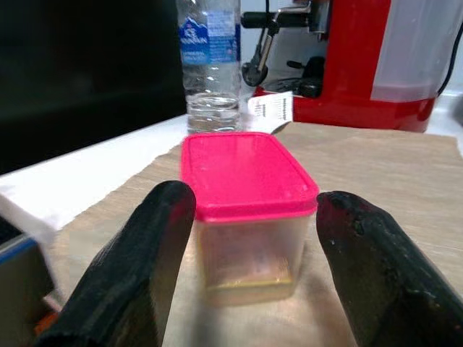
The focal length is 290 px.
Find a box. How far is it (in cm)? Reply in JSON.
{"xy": [249, 196], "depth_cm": 11.9}
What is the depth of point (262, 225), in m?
0.121
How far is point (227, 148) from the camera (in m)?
0.171
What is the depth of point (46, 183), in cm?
26.5
